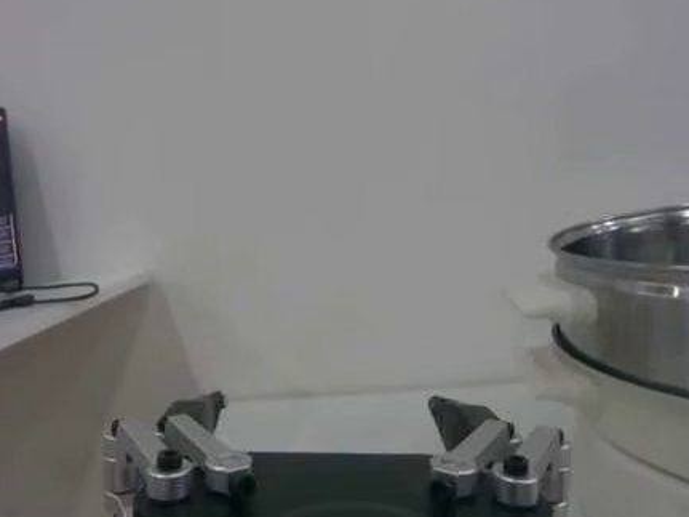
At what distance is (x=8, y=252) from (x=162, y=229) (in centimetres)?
22.4

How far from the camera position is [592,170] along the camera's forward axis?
2.107ft

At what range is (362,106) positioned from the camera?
0.68 m

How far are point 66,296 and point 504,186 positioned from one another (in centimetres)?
53.3

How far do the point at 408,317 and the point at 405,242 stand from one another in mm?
99

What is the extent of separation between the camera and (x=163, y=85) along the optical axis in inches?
28.07

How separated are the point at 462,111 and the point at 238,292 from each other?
376 mm

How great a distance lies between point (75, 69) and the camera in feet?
2.39

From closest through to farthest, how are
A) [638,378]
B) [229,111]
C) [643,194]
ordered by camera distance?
[638,378], [643,194], [229,111]

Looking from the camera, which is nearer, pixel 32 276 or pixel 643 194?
pixel 643 194

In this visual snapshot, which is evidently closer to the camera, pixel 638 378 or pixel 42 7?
pixel 638 378

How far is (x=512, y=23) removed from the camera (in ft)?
2.10

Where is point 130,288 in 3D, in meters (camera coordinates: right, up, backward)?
(-0.288, -0.041, -0.687)

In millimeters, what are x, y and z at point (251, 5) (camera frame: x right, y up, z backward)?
(-121, 327, -683)

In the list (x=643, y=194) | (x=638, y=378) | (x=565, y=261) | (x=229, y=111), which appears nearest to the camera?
(x=638, y=378)

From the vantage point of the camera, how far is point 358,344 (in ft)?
2.33

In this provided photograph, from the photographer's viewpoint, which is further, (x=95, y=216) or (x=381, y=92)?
(x=95, y=216)

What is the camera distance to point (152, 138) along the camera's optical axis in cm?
72.4

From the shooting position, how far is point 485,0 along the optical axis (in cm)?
64.1

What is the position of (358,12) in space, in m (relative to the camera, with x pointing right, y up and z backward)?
(0.017, 0.306, -0.664)

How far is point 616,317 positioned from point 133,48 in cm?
68.1

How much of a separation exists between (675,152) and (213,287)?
595 mm

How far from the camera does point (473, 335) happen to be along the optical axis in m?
0.69
